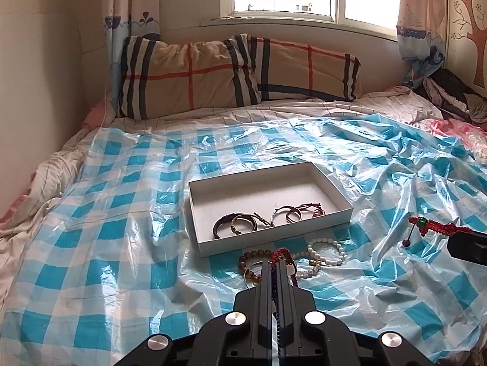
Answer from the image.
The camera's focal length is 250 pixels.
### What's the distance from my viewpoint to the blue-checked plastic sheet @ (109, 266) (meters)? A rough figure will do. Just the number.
0.34

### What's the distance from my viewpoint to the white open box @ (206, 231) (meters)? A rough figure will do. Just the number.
0.45

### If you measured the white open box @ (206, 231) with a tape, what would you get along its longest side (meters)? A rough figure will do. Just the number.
0.31

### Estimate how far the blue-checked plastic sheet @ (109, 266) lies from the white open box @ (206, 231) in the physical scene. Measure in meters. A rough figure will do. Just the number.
0.19

